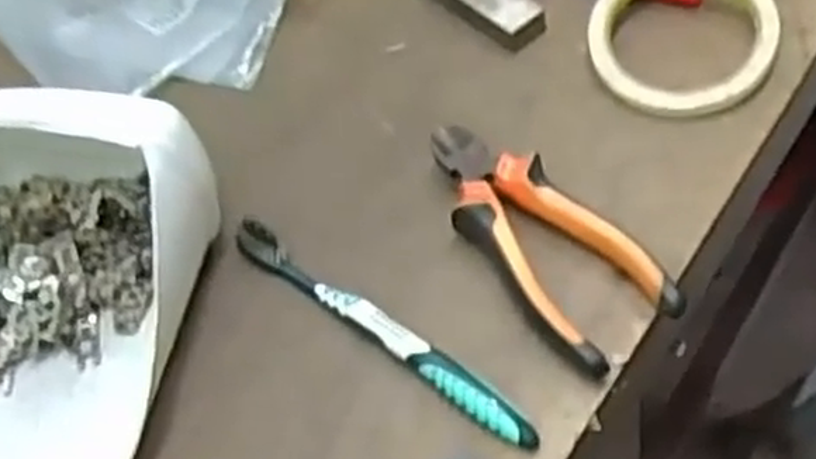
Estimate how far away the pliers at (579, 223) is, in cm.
49.9
